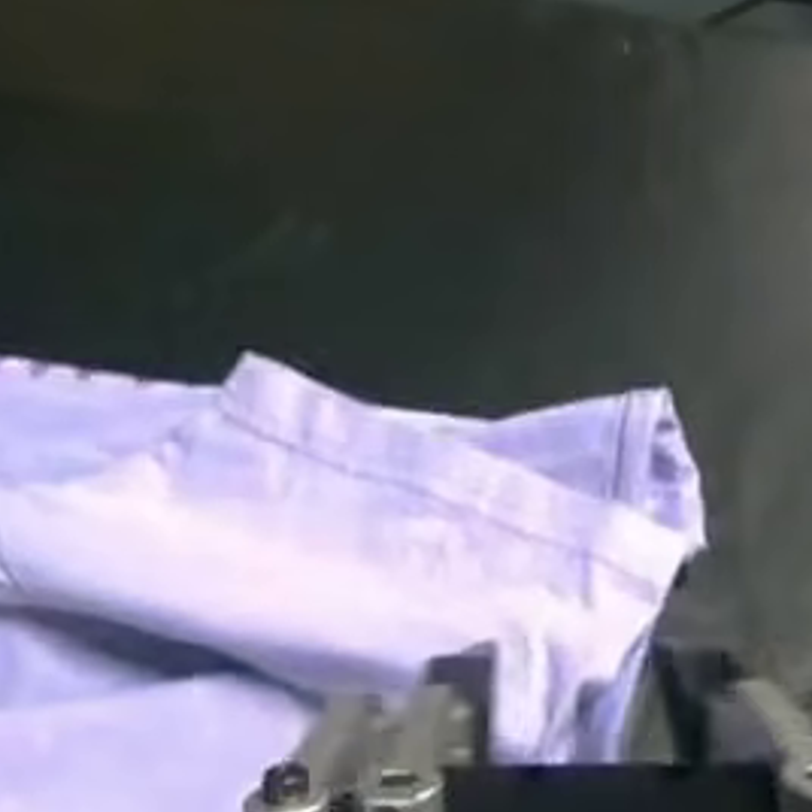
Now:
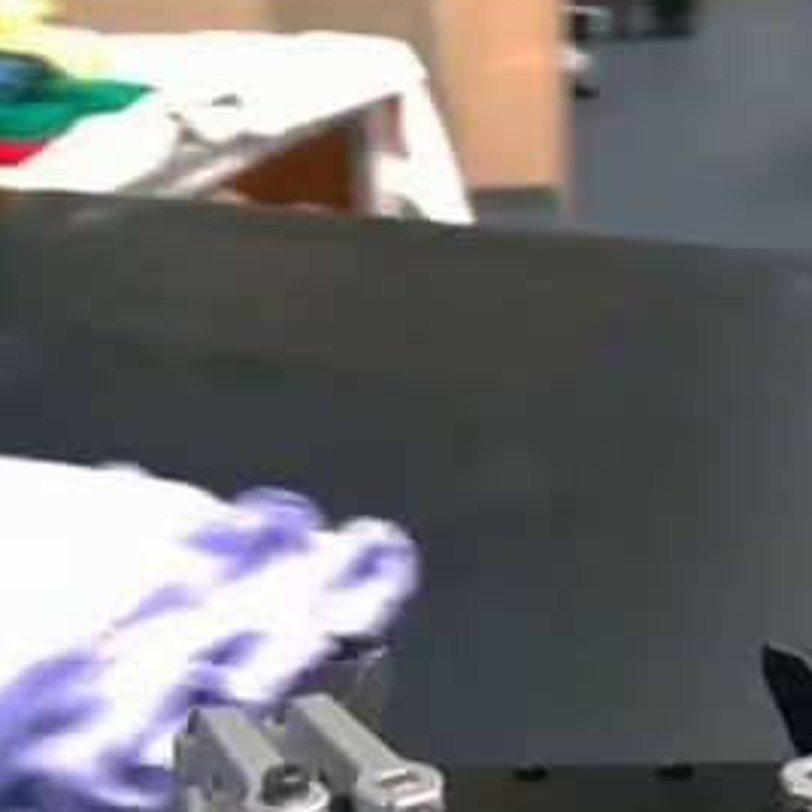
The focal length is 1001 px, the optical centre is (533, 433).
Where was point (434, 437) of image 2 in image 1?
[219, 196]
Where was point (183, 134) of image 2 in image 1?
out of view
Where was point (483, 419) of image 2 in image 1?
[272, 178]
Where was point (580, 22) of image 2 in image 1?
out of view
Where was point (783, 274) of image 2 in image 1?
[605, 32]
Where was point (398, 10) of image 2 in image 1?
out of view
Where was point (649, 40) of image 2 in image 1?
out of view
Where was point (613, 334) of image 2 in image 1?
[420, 90]
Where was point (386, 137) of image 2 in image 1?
out of view
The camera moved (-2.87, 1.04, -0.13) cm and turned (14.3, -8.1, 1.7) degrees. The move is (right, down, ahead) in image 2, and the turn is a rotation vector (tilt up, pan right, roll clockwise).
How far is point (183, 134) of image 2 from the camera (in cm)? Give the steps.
Match in image 1: out of view, so can't triangulate
Estimated depth ≈ 96.8 cm
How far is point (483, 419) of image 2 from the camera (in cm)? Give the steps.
Match in image 1: (272, 178)
Lens distortion: small
Without the rotation = (272, 178) rotated by (-14.3, 8.1, -1.7) degrees = (421, 442)
Shift in x = 421 - 483 = -62 px
Pixels from centre = 421 - 533 = -112 px
Depth = (focal length * move right - pixels from centre * move ahead) / shift = (1001 * (-2.87) - (-112) * (-0.13)) / (-62) = (-2872.87 - 14.56) / (-62) = -2887.43 / (-62) = 46.6 cm
